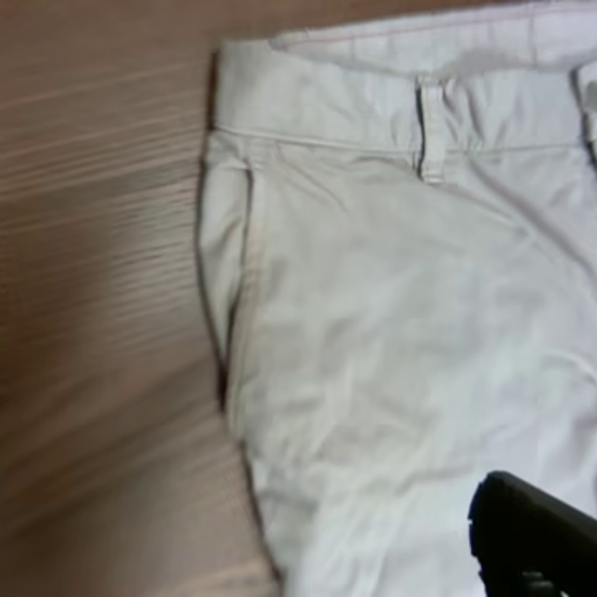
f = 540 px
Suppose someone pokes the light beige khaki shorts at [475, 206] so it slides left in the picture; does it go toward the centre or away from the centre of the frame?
Toward the centre.

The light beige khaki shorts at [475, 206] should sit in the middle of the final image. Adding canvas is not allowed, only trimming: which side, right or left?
Left.

